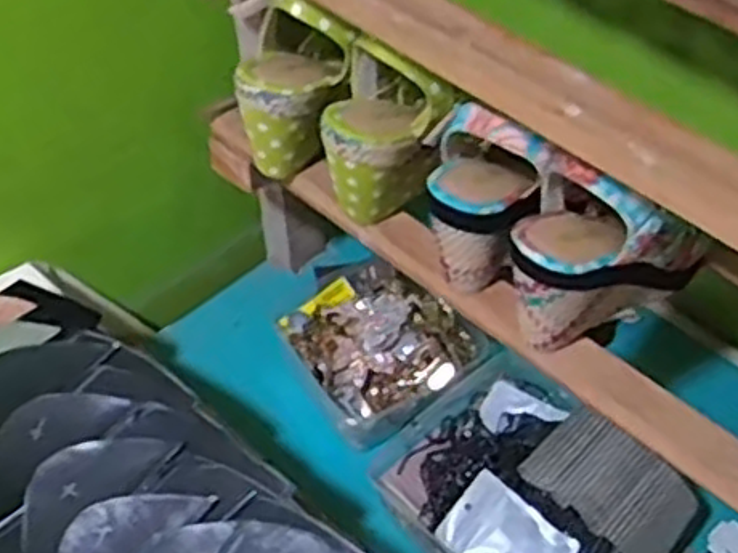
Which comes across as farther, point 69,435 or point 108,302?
point 108,302

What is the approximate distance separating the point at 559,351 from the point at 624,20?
0.35 m

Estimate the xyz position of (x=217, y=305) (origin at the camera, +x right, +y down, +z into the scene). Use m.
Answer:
(-0.153, 0.030, 0.973)

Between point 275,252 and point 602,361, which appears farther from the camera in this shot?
point 275,252

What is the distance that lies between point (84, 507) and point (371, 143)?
321 mm

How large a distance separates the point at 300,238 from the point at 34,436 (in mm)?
366

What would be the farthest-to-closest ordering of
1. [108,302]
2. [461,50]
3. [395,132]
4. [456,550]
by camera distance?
[108,302]
[456,550]
[395,132]
[461,50]

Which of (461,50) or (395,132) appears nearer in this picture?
(461,50)

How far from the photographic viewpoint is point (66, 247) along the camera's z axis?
0.89 metres

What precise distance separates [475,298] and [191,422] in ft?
0.75

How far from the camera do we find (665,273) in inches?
25.03

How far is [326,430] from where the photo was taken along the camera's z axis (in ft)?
2.89

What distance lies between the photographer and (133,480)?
0.68m

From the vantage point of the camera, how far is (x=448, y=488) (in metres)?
0.76

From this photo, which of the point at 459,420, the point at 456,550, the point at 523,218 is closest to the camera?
the point at 523,218

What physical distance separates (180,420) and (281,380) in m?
0.21

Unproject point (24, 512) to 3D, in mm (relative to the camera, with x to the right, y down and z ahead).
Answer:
(-237, 163, 671)

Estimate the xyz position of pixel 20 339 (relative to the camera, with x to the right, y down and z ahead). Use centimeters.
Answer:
(-27.3, 5.0, 76.6)

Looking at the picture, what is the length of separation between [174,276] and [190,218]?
2.79 inches

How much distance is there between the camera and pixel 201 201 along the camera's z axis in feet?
3.11

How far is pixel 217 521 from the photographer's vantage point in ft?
2.13

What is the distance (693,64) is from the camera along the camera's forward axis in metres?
0.81

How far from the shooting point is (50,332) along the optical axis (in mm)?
771
